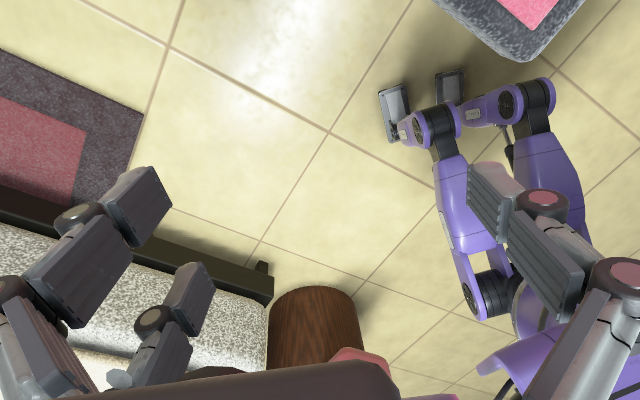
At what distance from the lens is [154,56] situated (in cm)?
108.0

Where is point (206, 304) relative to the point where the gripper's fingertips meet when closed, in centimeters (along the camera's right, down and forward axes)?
(-5.6, 4.6, 1.0)

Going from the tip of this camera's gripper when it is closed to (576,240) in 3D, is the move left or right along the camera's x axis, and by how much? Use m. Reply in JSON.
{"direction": "right", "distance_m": 0.073}

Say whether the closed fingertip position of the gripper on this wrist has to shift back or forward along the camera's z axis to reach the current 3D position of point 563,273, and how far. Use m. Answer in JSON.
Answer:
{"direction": "back", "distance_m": 0.065}

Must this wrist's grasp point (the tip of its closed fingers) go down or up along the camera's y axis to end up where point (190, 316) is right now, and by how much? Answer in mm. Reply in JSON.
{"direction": "down", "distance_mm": 47}

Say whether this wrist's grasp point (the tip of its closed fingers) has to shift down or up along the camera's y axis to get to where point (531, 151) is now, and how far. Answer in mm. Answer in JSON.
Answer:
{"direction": "up", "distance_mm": 112}

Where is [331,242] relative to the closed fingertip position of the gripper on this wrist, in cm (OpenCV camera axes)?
(5.3, 19.5, 142.7)

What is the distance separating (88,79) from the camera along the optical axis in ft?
3.614

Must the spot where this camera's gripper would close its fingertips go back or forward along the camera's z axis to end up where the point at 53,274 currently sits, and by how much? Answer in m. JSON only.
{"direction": "back", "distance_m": 0.065}

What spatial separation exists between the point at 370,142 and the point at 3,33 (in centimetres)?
121.5

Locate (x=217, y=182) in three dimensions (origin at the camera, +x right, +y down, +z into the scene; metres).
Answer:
(-0.411, -0.070, 1.354)

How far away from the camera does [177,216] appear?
1.428 meters

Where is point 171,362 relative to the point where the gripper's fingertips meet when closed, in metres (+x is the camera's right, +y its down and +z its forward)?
(-0.058, 0.058, -0.024)

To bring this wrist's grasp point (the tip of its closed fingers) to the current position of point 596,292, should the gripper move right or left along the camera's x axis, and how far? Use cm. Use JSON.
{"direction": "right", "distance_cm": 6.5}

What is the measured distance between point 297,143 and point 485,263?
46.62 inches

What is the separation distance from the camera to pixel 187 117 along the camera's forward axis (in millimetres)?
1198

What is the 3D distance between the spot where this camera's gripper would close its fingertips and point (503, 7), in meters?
0.372

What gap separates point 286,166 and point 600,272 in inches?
50.43

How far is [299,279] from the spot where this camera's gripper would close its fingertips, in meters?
1.600

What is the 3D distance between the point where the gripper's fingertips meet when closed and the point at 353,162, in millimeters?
1218
